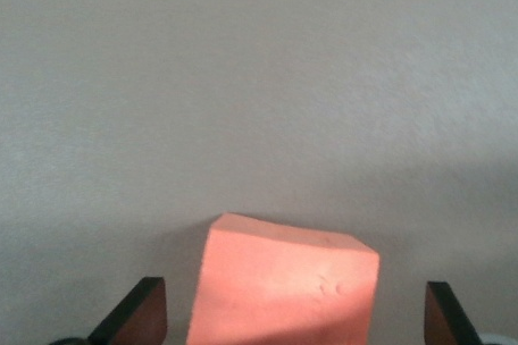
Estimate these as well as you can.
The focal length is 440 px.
distance, fingertips to the orange block:
1.7 cm
